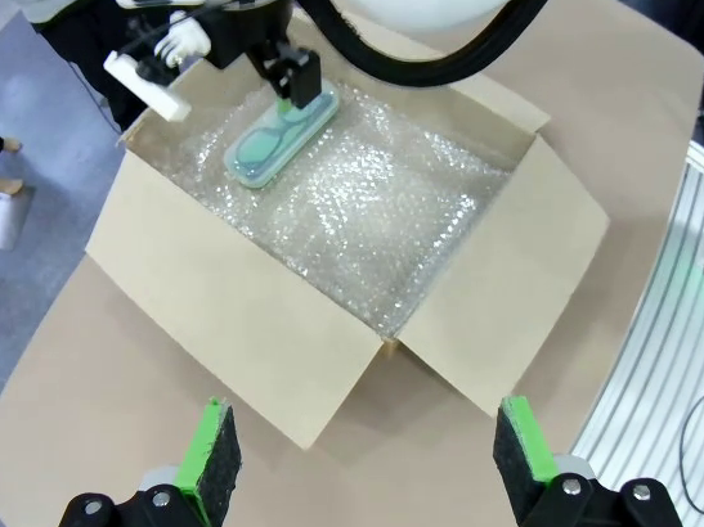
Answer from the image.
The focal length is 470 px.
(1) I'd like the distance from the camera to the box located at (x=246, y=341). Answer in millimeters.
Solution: ~411 mm
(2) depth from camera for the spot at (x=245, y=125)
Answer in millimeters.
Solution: ~560 mm
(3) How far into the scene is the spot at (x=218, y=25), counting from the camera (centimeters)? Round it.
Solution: ~29 cm
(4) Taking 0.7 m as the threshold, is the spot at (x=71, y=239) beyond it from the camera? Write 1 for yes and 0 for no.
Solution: 1
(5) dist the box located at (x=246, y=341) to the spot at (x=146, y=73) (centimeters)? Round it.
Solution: ~24 cm
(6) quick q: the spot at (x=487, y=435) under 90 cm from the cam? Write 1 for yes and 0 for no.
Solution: 1
